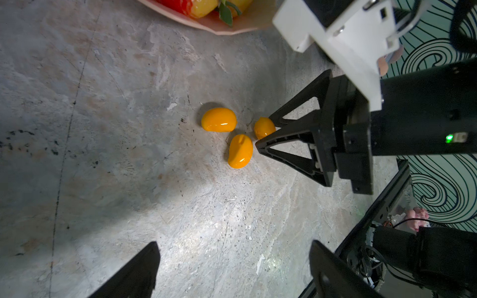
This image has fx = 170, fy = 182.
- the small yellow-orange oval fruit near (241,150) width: 0.026 m
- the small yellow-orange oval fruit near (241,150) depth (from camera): 0.185 m
